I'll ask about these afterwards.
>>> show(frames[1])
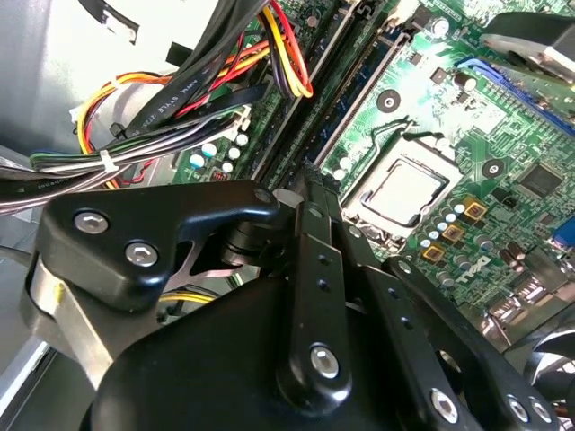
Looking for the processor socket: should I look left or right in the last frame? Right
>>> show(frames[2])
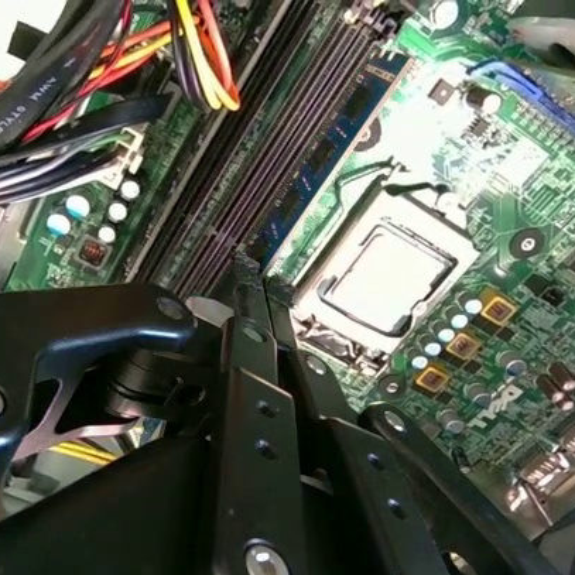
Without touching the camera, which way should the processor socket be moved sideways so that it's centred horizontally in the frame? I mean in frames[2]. Left
